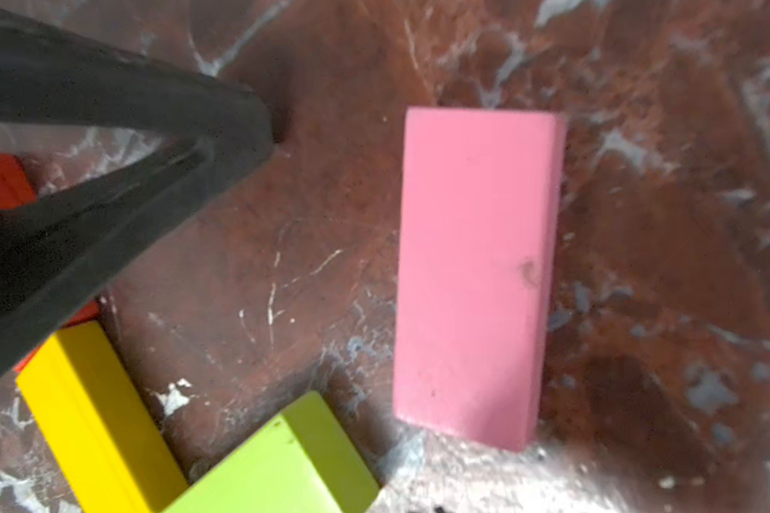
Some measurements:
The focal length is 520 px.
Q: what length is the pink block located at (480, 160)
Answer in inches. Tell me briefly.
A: Around 2.3 inches, longest side.
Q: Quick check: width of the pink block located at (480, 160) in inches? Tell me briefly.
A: Maybe 1.2 inches.
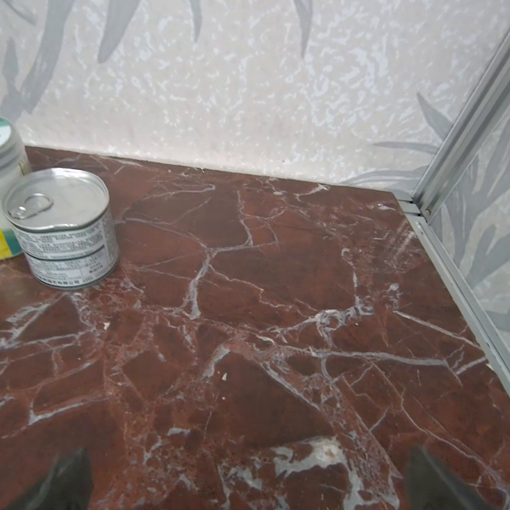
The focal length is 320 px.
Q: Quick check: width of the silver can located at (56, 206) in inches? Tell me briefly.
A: Maybe 2.7 inches.
